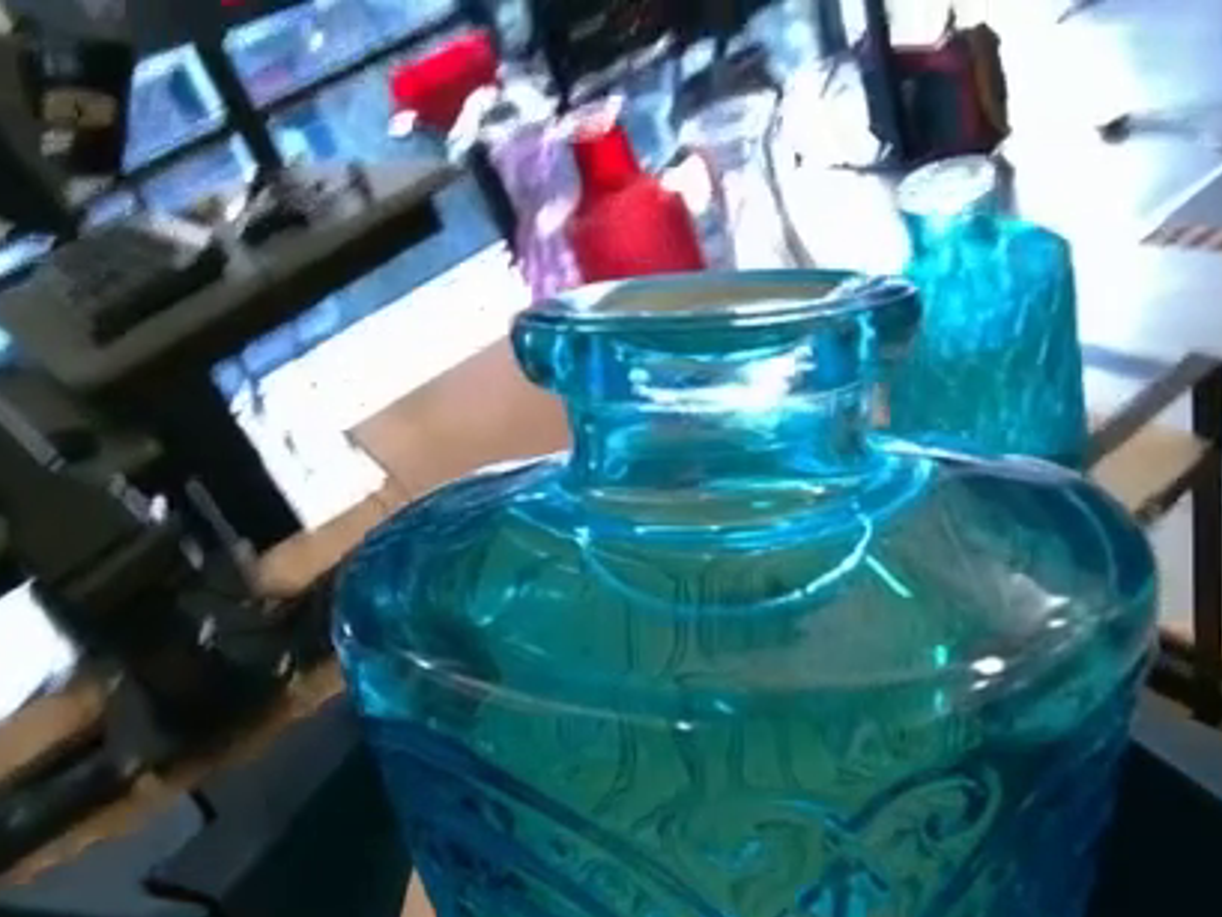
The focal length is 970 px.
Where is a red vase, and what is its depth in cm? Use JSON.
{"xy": [634, 228], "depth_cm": 42.7}
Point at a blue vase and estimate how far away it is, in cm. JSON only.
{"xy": [745, 640], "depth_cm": 6.4}
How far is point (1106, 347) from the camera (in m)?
2.092
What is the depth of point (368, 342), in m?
3.383
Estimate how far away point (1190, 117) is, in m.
2.803
